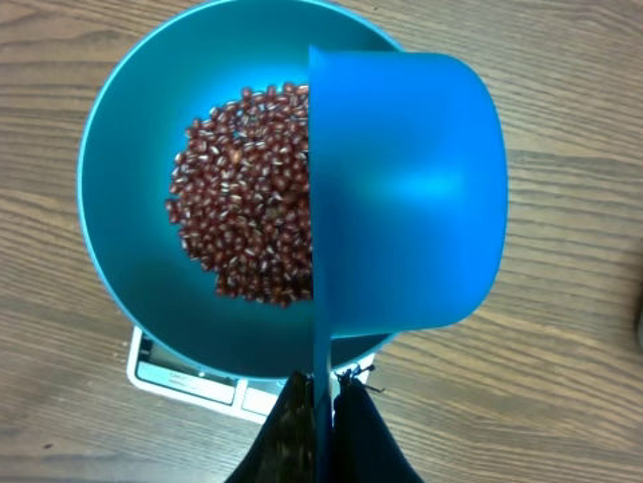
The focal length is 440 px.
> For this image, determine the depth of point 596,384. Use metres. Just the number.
0.292
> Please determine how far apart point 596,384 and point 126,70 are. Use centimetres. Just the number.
33.9
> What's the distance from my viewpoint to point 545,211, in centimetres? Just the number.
28.3
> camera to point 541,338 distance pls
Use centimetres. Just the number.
29.1
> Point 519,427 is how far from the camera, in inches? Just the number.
11.7
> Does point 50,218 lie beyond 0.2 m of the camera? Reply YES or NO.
YES
